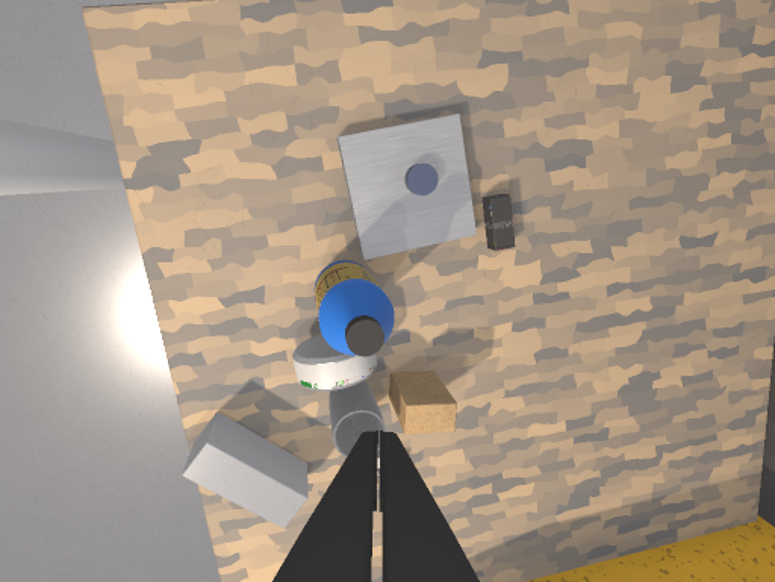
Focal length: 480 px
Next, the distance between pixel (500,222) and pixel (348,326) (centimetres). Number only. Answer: 23.7
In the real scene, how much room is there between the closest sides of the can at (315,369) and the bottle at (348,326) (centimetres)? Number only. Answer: 1.0
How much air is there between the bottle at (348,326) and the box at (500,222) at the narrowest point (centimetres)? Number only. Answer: 13.8
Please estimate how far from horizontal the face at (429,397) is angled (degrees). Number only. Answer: 88
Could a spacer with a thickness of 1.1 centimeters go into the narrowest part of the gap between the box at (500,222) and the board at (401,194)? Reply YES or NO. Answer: YES.
